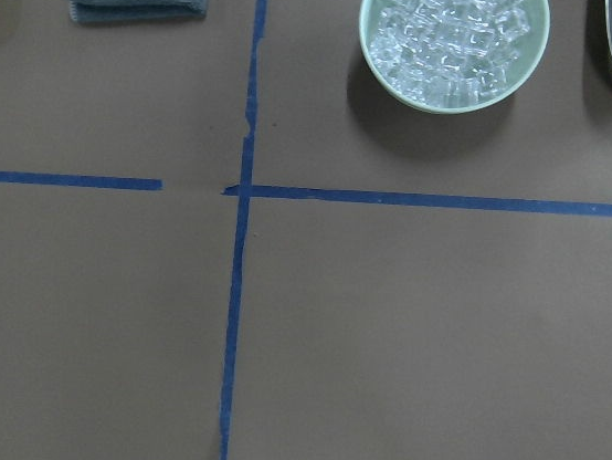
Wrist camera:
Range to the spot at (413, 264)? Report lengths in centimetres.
I'd estimate 41.7 cm.
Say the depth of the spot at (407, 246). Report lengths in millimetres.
Maybe 418 mm.
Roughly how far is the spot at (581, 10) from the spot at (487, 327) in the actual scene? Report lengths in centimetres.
roughly 27.1 cm
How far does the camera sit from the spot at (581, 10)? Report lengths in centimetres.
Estimated at 41.4 cm.
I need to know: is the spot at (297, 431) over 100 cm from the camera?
nope
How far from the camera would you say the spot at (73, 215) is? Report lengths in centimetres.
It's 44.4 cm away.
